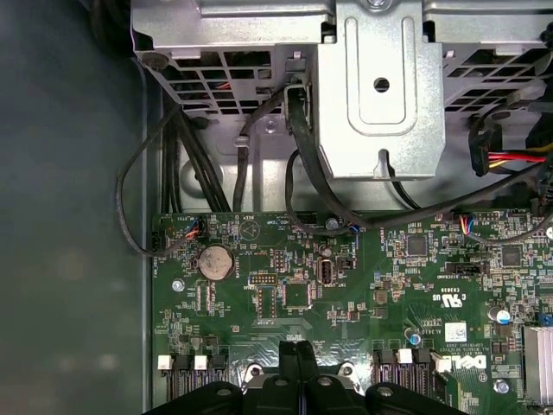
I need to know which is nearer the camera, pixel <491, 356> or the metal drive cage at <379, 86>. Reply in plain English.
Of pixel <491, 356> and the metal drive cage at <379, 86>, the camera is closer to the metal drive cage at <379, 86>.

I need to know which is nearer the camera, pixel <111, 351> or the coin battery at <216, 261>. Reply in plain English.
Of pixel <111, 351> and the coin battery at <216, 261>, the camera is closer to pixel <111, 351>.

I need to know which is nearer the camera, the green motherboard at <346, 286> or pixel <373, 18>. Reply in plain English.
Of the green motherboard at <346, 286> and pixel <373, 18>, the camera is closer to pixel <373, 18>.

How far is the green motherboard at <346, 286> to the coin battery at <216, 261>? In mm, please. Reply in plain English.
From the green motherboard at <346, 286> to the coin battery at <216, 261> it is 80 millimetres.

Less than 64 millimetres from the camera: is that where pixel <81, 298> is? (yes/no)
No

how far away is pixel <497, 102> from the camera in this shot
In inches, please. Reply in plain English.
The camera is separated from pixel <497, 102> by 7.9 inches.

